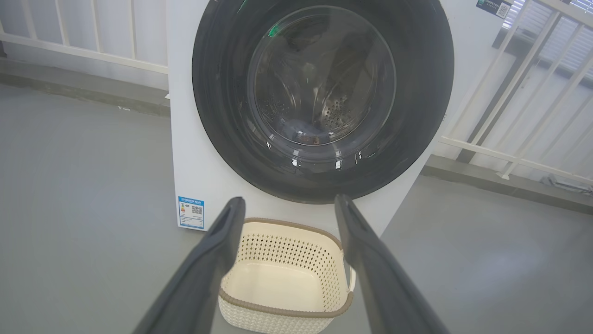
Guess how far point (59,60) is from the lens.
approx. 117.4 cm
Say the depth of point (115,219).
approx. 61.8 cm
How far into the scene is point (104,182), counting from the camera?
approx. 72.2 cm
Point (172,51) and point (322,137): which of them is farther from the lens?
point (322,137)
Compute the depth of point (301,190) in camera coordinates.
approx. 51.2 cm
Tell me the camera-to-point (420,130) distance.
approx. 44.6 cm
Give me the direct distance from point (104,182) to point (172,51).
approx. 57.1 cm
